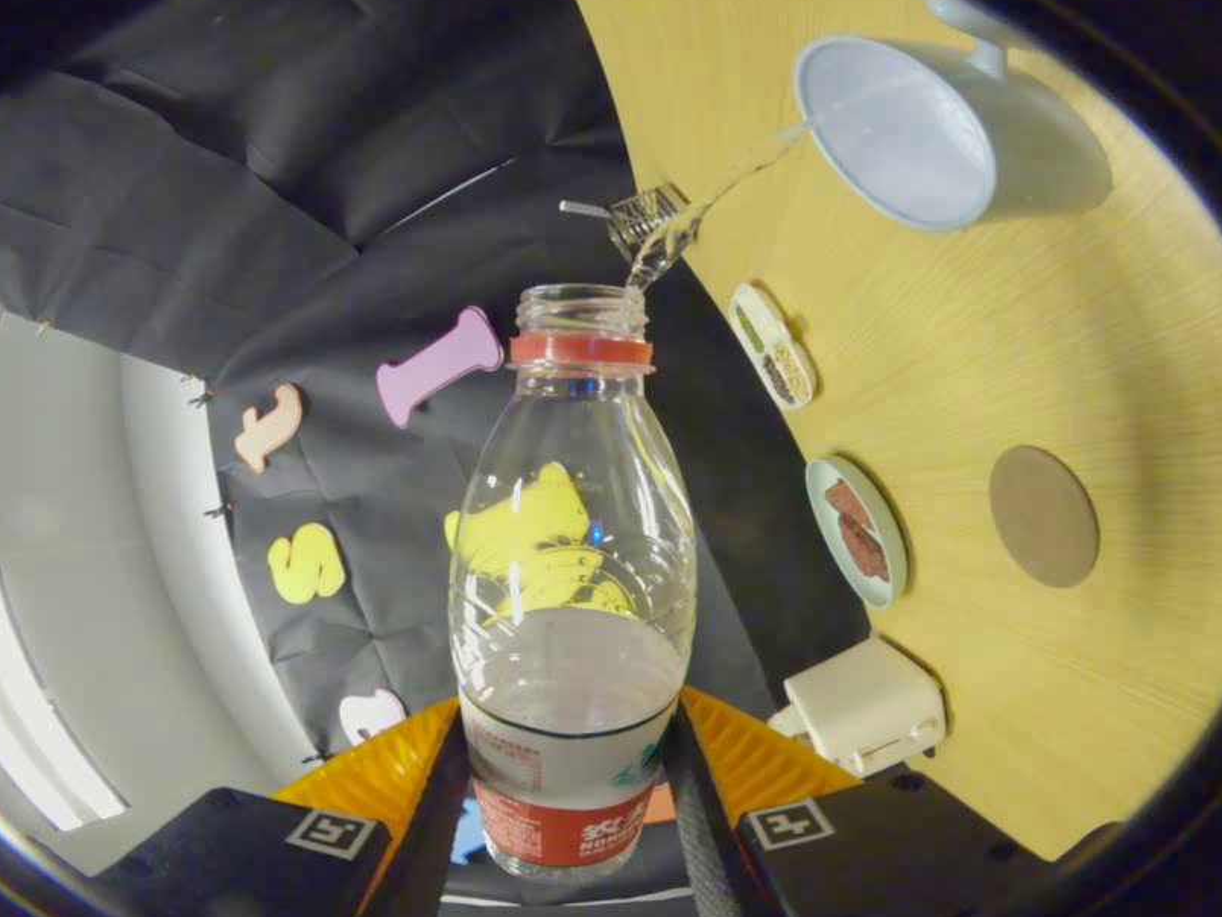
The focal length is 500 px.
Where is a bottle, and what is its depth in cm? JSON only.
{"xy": [576, 519], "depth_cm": 9.5}
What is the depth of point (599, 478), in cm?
9.6
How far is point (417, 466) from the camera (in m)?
0.975
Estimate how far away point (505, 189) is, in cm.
88.9
